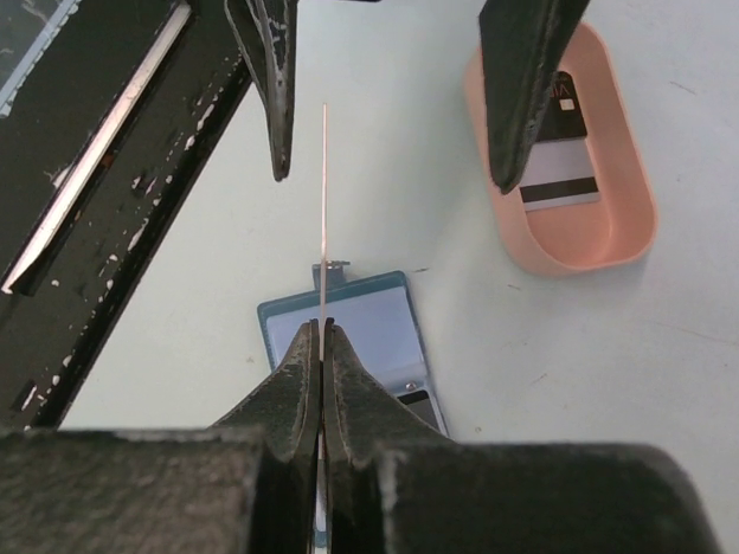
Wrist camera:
> Compute the depth of the spot at <679, 504> in camera coordinates.
A) 0.03 metres
B) 0.02 metres
C) 0.01 metres
A
> Quick sanity check: the spot at <442, 334> more than 0.84 metres out from the camera?
A) No
B) Yes
A
> Please report the distance between the lens and the spot at <426, 246>.
A) 0.17 metres
B) 0.37 metres
B
> What is the distance between the camera and the spot at <381, 252>?
A) 0.18 metres
B) 0.36 metres
C) 0.26 metres
B
> Depth estimate for the spot at <608, 384>, please.
A) 1.00 metres
B) 0.24 metres
C) 0.62 metres
D) 0.38 metres
D
